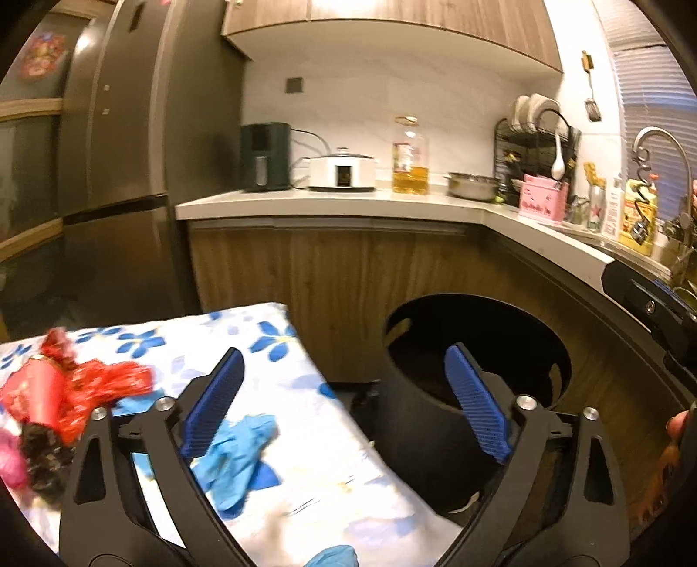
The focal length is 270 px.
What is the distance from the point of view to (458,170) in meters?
1.19

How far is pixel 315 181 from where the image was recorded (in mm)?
969

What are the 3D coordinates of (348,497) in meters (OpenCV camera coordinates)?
(0.002, 0.182, 0.164)

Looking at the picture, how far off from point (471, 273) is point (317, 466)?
0.75 meters

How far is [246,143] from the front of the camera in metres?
0.94

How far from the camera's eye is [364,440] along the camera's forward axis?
0.774 feet

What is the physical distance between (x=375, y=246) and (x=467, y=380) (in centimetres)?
70.3

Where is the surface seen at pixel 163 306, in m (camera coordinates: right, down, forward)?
(-0.622, 0.099, 0.747)

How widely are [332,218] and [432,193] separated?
550mm

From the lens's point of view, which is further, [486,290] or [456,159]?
[456,159]

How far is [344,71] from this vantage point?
1.02 m

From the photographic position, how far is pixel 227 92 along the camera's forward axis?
89.8cm

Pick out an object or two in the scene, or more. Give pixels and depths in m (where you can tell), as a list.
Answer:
- crumpled blue glove (238, 454): 0.164 m
- floral cloth (279, 340): 0.380 m
- red foil wrapper (74, 388)
- pink scrap (11, 462)

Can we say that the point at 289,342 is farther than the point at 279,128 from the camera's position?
No

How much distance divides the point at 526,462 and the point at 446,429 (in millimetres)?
154

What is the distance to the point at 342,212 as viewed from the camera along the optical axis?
2.395ft

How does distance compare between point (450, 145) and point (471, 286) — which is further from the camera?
point (450, 145)

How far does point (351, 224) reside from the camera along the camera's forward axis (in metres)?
0.76
